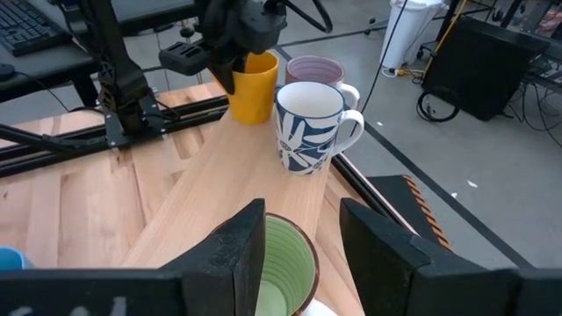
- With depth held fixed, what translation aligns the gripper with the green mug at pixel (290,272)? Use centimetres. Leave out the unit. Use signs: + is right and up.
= (0.0, -11.9)
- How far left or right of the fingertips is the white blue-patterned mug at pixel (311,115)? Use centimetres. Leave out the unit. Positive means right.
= 2.8
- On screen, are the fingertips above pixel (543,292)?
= yes
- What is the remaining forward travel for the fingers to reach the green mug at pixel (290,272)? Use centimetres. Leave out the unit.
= 9.7
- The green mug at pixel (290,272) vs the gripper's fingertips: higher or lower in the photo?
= lower
